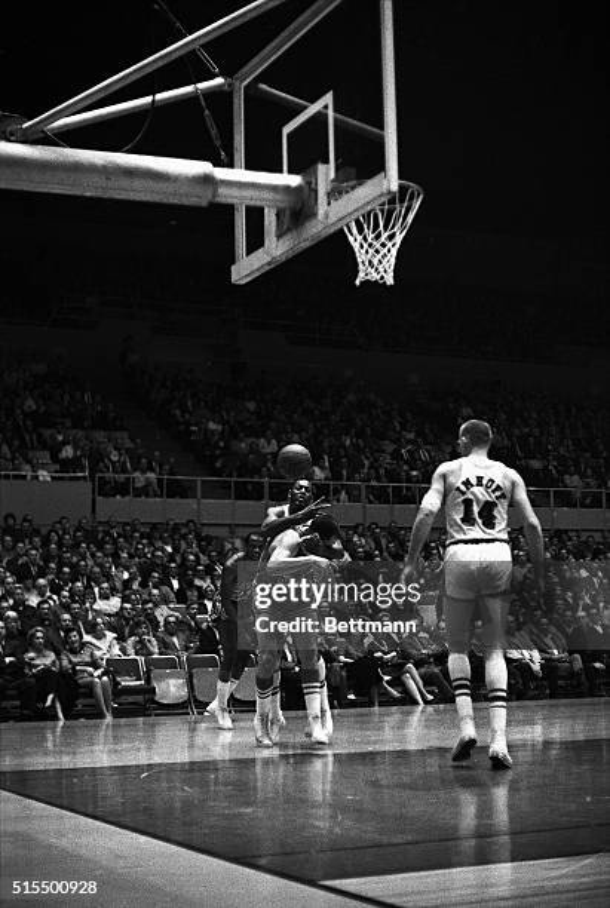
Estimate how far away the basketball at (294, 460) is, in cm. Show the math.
Edge pixels: (294, 443), (294, 481)
Actual span: about 26.3 cm
Span in the image = 481 - 443 = 38 px
Focal length: about 1160 px
Distance from the camera = focal length * actual span / span in the image = 1160 * 26.3 / 38 = 802.8 cm
